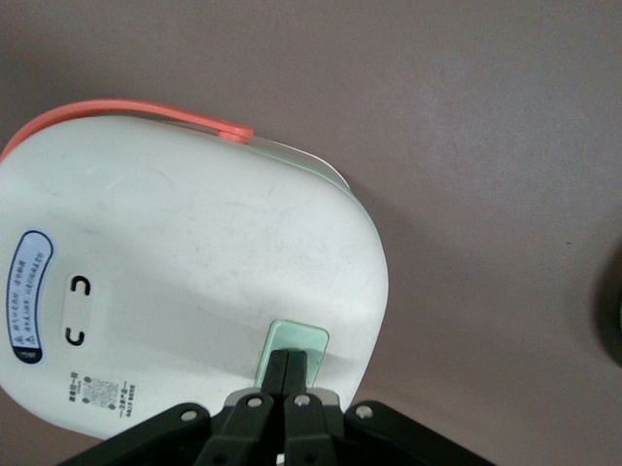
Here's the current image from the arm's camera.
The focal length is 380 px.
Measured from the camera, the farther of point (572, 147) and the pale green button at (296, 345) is point (572, 147).
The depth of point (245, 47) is 0.293 m.
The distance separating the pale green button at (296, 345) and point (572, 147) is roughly 0.296 m.
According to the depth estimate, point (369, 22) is 0.288 m from the camera.
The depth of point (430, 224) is 0.331 m.
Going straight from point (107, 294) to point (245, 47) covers 0.224 m.
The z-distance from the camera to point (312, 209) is 0.150 m.
